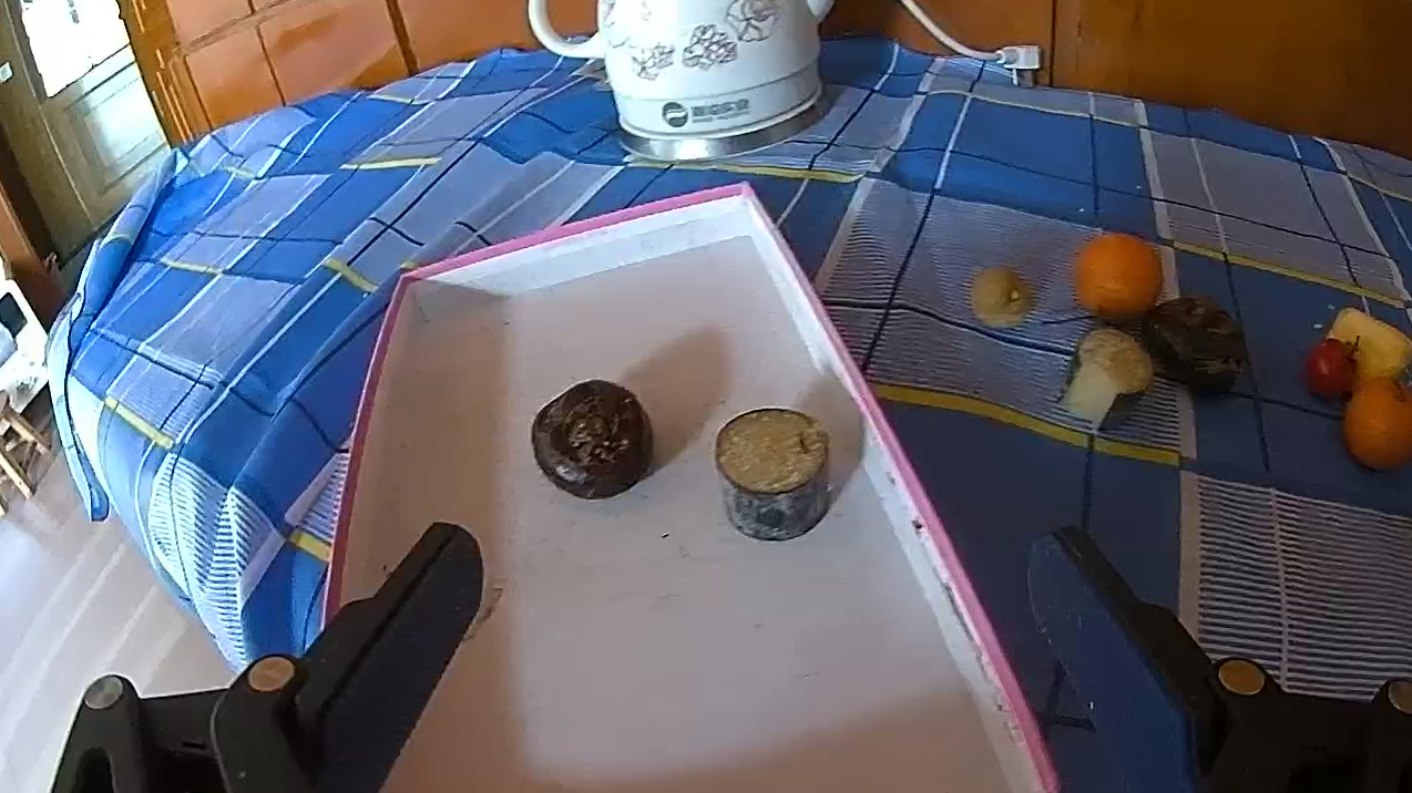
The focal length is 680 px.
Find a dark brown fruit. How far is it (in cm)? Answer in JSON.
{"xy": [590, 436], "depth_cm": 22.5}
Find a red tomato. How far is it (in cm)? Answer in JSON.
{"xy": [1328, 371], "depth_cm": 21.9}
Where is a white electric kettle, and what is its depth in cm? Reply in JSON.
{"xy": [713, 6], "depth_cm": 37.9}
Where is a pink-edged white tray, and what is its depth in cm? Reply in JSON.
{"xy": [682, 721], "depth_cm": 17.0}
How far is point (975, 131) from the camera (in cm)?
42.2
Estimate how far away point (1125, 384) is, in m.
0.222
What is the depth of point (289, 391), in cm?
26.8
